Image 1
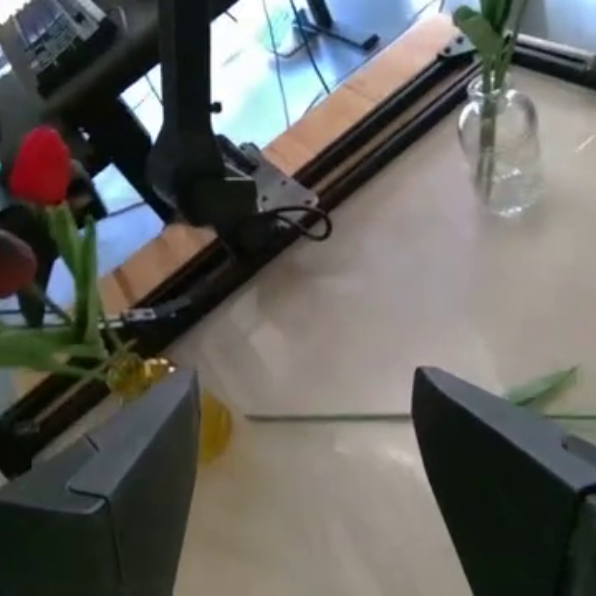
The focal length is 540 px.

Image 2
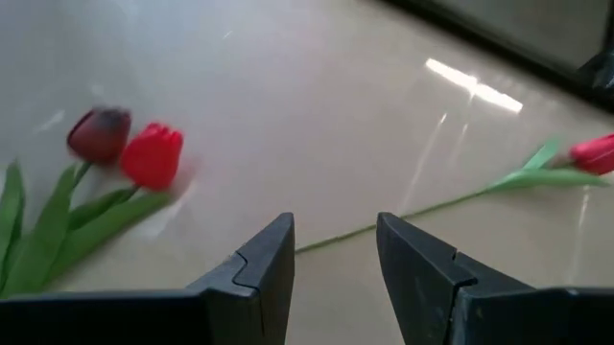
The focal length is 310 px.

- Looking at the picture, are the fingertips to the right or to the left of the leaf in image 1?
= left
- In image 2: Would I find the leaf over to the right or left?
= left
